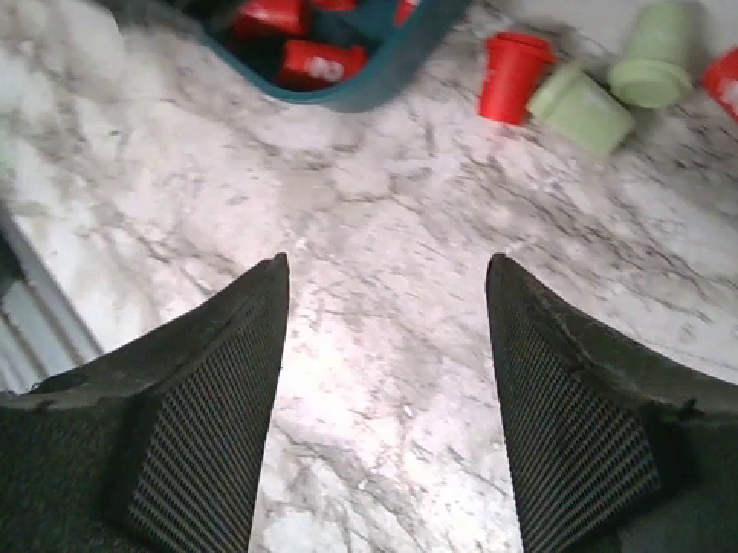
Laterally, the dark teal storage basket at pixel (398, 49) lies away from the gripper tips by 6 mm to the right.
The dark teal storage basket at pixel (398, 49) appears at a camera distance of 281 mm.
